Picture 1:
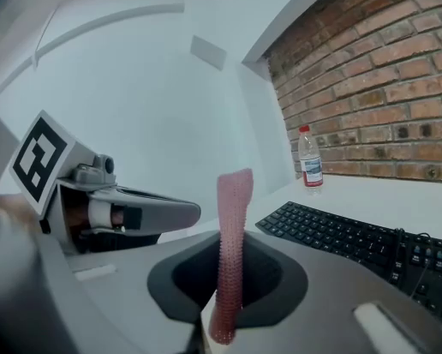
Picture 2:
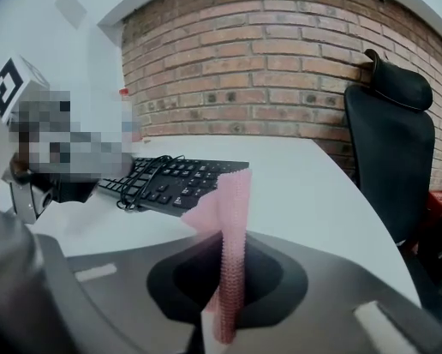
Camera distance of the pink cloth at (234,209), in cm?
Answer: 9.1
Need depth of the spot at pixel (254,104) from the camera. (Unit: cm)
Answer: 41.9
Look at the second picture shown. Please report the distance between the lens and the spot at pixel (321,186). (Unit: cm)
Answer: 18.2
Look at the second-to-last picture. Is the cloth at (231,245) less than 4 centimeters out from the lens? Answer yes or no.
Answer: no
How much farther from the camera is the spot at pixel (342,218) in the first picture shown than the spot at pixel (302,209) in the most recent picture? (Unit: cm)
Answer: 3.5
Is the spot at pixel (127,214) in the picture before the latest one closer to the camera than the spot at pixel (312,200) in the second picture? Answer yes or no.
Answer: yes
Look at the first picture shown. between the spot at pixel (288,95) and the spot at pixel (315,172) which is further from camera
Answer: spot at pixel (288,95)
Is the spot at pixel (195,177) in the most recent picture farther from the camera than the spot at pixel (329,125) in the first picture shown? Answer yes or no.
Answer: no
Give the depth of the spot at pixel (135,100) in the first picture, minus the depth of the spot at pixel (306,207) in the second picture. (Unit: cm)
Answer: 40.4
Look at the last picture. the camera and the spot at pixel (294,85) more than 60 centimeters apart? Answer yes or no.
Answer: no
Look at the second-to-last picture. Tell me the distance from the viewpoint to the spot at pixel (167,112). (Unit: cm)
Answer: 59.6
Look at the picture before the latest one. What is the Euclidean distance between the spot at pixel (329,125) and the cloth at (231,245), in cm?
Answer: 57.6
